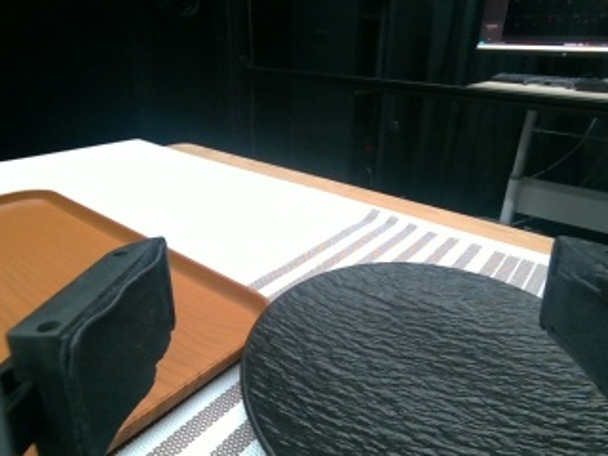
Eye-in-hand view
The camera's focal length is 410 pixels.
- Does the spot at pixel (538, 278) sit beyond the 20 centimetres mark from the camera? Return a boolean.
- true
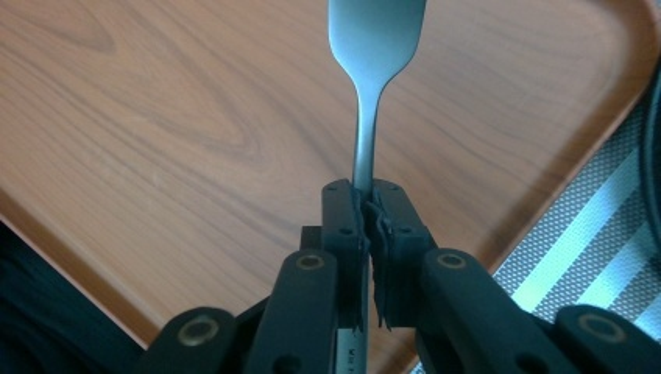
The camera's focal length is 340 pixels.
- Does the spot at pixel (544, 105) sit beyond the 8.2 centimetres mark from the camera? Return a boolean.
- true
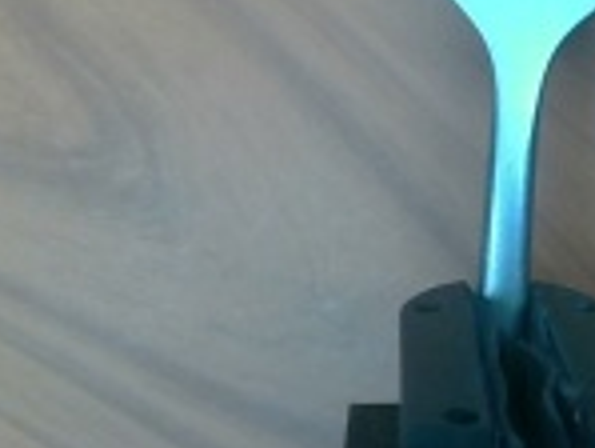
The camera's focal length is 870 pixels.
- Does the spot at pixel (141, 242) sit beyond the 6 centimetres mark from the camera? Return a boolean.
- true
